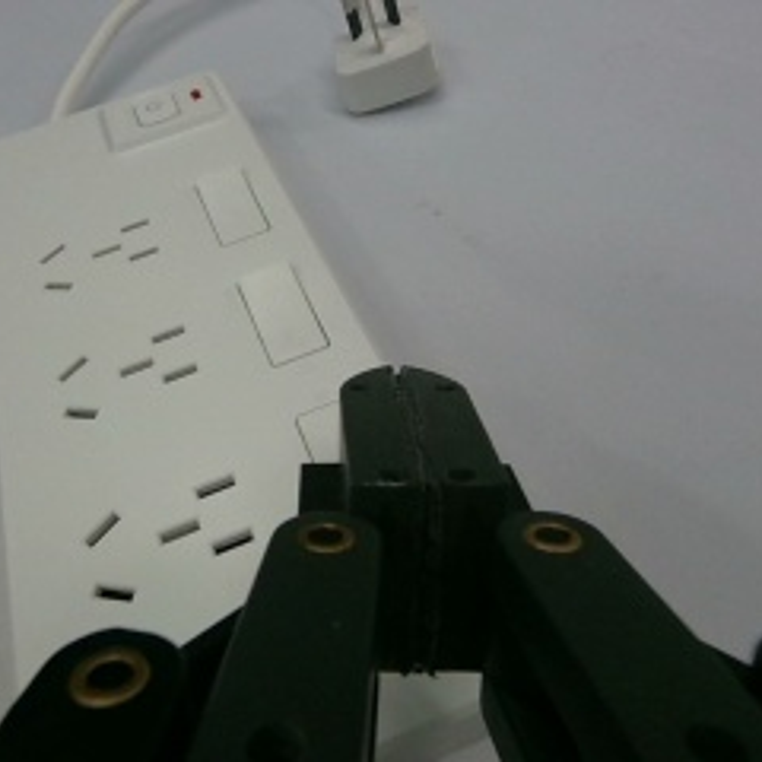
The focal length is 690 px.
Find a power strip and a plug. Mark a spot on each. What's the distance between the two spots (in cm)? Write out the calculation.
Power strip: pixel (179, 344), depth ≈ 15.9 cm
Plug: pixel (385, 55), depth ≈ 23.2 cm
Offset in the image plane ≈ 11.4 cm
Depth offset = 23.2 - 15.9 = 7.3 cm
Total distance = √(offset in the image plane² + depth offset²) = √(11.4² + 7.3²) = 13.5 cm
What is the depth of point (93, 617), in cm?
12.3
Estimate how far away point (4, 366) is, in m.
0.163
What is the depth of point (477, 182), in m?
0.217
